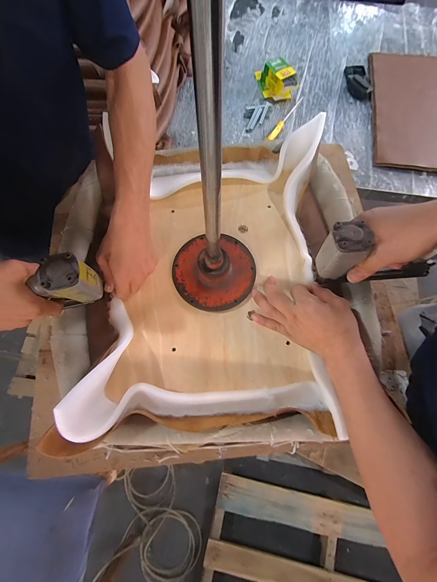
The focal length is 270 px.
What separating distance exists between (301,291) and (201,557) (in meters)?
1.471

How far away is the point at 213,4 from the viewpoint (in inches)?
5.35

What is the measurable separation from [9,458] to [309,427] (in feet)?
3.600

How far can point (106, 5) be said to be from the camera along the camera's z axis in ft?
1.076

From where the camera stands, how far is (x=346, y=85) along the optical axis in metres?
1.083

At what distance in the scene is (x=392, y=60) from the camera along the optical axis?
1.114 meters

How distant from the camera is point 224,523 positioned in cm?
122.3

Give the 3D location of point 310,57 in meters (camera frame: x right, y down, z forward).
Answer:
(0.390, -0.992, 1.124)

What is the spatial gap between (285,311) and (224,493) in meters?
1.197

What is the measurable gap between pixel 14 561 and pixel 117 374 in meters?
0.656

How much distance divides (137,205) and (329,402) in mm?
407

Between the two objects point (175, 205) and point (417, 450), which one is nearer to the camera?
point (417, 450)

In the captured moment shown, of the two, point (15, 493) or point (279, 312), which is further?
point (15, 493)

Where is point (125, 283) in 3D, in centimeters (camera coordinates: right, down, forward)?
(-14.3, -1.2, 41.0)

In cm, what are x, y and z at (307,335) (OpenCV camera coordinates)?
(13.6, 6.8, 40.5)

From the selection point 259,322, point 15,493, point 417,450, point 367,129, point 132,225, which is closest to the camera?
point 417,450

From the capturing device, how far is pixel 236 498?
120.6 cm

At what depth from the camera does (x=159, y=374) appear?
1.419 ft

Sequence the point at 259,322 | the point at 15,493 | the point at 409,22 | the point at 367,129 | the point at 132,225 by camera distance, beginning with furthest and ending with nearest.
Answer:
the point at 409,22 > the point at 367,129 > the point at 15,493 > the point at 259,322 > the point at 132,225

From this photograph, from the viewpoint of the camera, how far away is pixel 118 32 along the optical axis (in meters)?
0.349

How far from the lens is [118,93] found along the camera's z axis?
389 millimetres

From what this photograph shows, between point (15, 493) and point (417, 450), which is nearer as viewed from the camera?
point (417, 450)

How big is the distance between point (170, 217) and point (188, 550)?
1583mm
